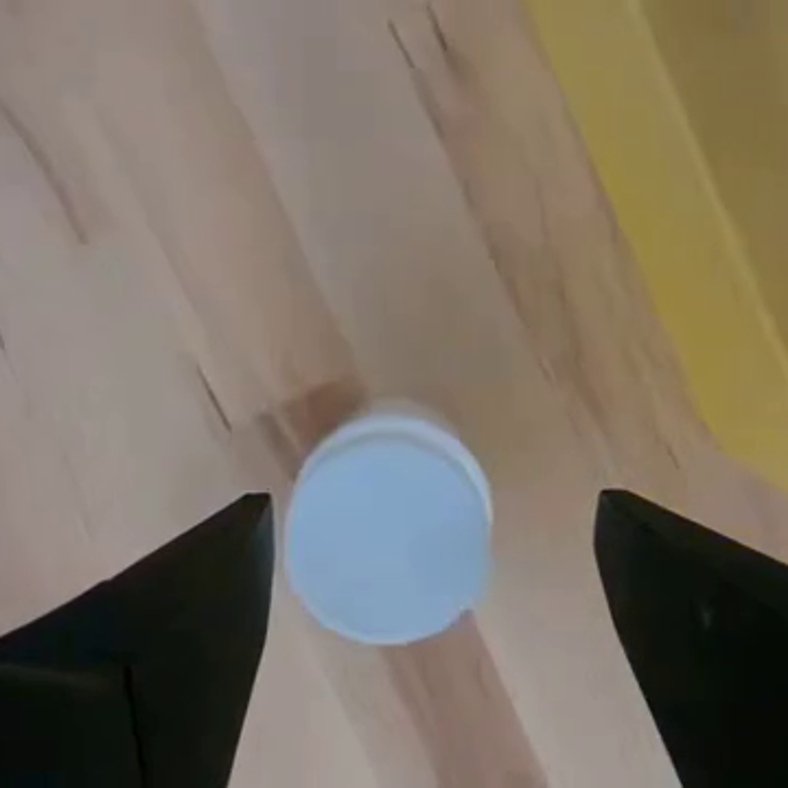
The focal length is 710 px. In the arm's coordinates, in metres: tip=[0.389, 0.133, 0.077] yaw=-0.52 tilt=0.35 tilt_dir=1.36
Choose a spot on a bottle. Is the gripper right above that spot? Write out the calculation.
Bottle: pixel (388, 526)
Spot straight below the gripper: (444, 514)
Error right in the picture ≈ -0.010 m
Error up in the picture ≈ -0.003 m
Picture right, in the arm's axes = (cos(yaw), sin(yaw)) = (cos(-0.52), sin(-0.52)) = (0.868, -0.497)
Picture up, in the arm's axes = (-sin(yaw), cos(yaw)) = (0.497, 0.868)
Move = error right × picture right + error up × picture up = -0.010 × (0.868, -0.497) + (-0.003) × (0.497, 0.868) = (-0.010, 0.002) m
Goal = tip + move = (0.389, 0.133) + (-0.010, 0.002) = (0.379, 0.135) m
Distance to move = √((-0.010)² + 0.002²) = 0.010 m
Lined up (within 0.02 m)? 0.010 < 0.02, so yes
